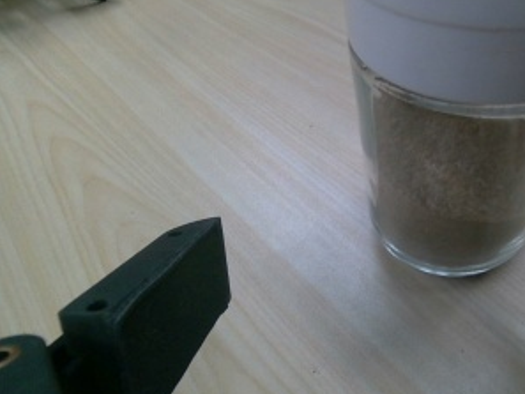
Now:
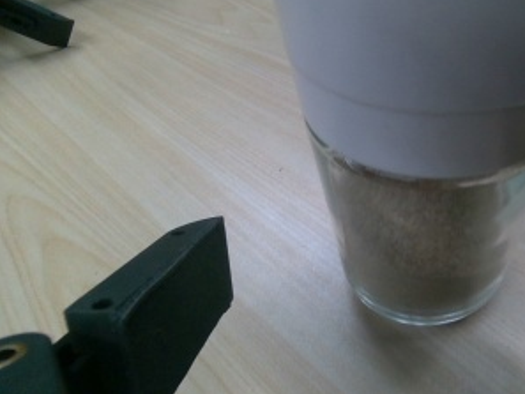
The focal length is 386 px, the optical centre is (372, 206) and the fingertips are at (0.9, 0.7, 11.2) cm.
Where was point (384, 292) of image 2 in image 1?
[412, 237]
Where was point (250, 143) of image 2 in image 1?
[281, 100]
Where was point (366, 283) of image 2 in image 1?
[395, 228]
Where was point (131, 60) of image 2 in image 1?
[167, 16]
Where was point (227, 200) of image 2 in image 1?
[258, 152]
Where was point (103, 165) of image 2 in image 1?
[139, 113]
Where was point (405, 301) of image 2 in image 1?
[432, 247]
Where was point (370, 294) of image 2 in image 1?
[397, 240]
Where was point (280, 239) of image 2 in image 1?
[307, 190]
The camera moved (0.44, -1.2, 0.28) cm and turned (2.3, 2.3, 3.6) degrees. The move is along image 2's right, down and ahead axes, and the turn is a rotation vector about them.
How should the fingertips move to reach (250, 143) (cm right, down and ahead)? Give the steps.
Same point in image 1: (281, 100)
Lens distortion: small
Corrected for the turn = (281, 100) rotated by (-2.3, -2.3, -3.6) degrees = (259, 122)
Parallax in y = 122 - 143 = -21 px
Pixels from centre = 122 - 206 = -84 px
Depth = (focal length * move down - pixels from centre * move ahead) / parallax = (386 * (-1.2) - (-84) * 0.28) / (-21) = (-463.2 - (-23.52)) / (-21) = -439.68 / (-21) = 20.9 cm
Right of the camera = (x - centre x) * depth / focal length = (250 - 372) * 20.9 / 386 = -6.6 cm
Down from the camera = (y - centre y) * depth / focal length = (143 - 206) * 20.9 / 386 = -3.4 cm
From the fingertips = (right, down, depth) - fingertips = (-6.6, -3.4, 20.9) - (0.9, 0.7, 11.2) = (-7.5, -4.1, 9.7) cm
Is that point where the fingertips would close? no
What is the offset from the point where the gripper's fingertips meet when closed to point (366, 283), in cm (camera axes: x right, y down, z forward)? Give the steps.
Same point in image 1: (395, 228)
Lens distortion: small
Corrected for the turn = (395, 228) rotated by (-2.3, -2.3, -3.6) degrees = (381, 243)
Parallax in y = 243 - 283 = -40 px
Pixels from centre = 243 - 206 = 37 px
Depth = (focal length * move down - pixels from centre * move ahead) / parallax = (386 * (-1.2) - 37 * 0.28) / (-40) = (-463.2 - 10.36) / (-40) = -473.56 / (-40) = 11.8 cm
Right of the camera = (x - centre x) * depth / focal length = (366 - 372) * 11.8 / 386 = -0.2 cm
Down from the camera = (y - centre y) * depth / focal length = (283 - 206) * 11.8 / 386 = 2.4 cm
From the fingertips = (right, down, depth) - fingertips = (-0.2, 2.4, 11.8) - (0.9, 0.7, 11.2) = (-1.1, 1.7, 0.6) cm
Is that point where the fingertips would close? no
